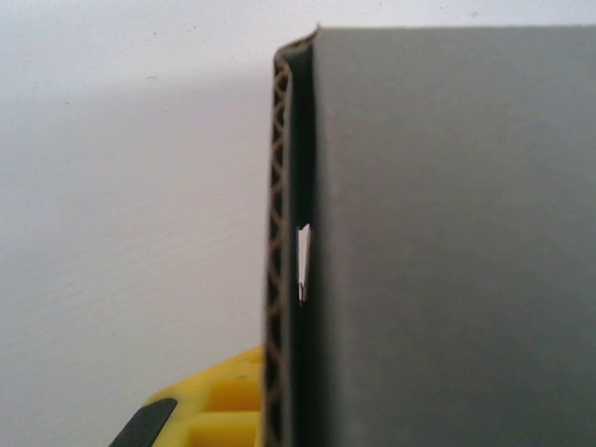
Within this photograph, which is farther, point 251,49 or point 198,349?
point 251,49

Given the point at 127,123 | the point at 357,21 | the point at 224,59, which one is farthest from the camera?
the point at 357,21

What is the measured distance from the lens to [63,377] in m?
0.113

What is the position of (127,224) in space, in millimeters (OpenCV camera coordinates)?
(-61, 1, 133)

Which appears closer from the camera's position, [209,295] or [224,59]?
[209,295]

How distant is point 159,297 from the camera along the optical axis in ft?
0.418

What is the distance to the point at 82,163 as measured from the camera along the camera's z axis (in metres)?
0.137

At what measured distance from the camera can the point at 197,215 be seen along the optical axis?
0.140 m

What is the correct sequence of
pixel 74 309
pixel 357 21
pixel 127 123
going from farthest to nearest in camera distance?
pixel 357 21, pixel 127 123, pixel 74 309

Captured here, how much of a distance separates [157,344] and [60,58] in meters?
0.123

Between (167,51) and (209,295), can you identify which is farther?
(167,51)

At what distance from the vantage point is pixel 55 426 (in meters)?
0.109

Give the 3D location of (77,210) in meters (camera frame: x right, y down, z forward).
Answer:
(-0.078, -0.005, 0.131)

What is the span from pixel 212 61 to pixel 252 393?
14.6 centimetres

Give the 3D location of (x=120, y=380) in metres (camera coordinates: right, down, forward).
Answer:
(-0.056, 0.050, 0.117)

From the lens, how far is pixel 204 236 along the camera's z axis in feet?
0.454

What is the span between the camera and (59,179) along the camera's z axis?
13.3 centimetres

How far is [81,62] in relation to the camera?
15.0 centimetres

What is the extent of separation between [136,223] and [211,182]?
0.032 meters

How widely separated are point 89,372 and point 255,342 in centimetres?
5.4

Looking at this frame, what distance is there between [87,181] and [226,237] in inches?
2.19

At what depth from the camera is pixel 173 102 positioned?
0.154 meters

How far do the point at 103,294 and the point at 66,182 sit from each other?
0.146 ft
